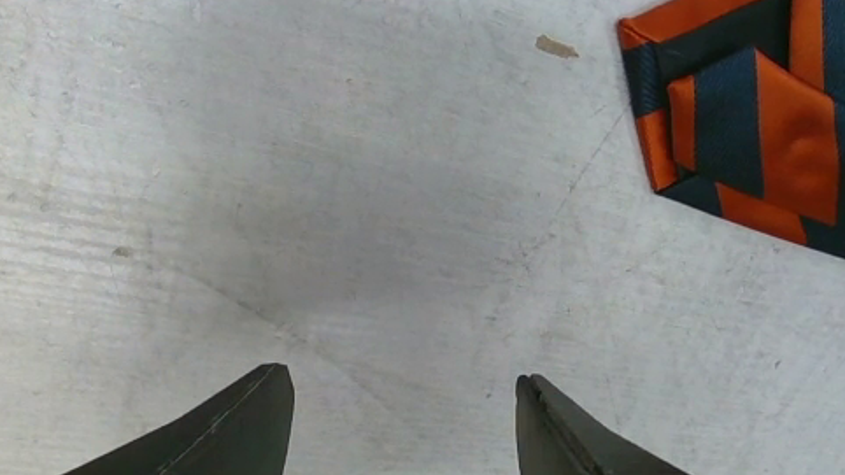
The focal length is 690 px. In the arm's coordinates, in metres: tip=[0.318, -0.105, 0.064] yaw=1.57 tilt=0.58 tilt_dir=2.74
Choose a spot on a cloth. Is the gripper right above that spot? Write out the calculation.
Cloth: at (796, 120)
Where the gripper would land: (364, 305)
Gap right in the image ≈ 0.120 m
Gap up in the image ≈ 0.051 m
Image right, in the arm's axes = (cos(yaw), sin(yaw)) = (cos(1.57), sin(1.57)) = (0.001, 1.000)
Image up, in the arm's axes = (-sin(yaw), cos(yaw)) = (-1.000, 0.001)
Move = gap right × image right + gap up × image up = 0.120 × (0.001, 1.000) + 0.051 × (-1.000, 0.001) = (-0.051, 0.120) m
Goal = tip + move = (0.318, -0.105) + (-0.051, 0.120) = (0.267, 0.015) m
Length of the move = √((-0.051)² + 0.120²) = 0.130 m
Lined up (within 0.02 m)? 0.130 ≥ 0.02, so no
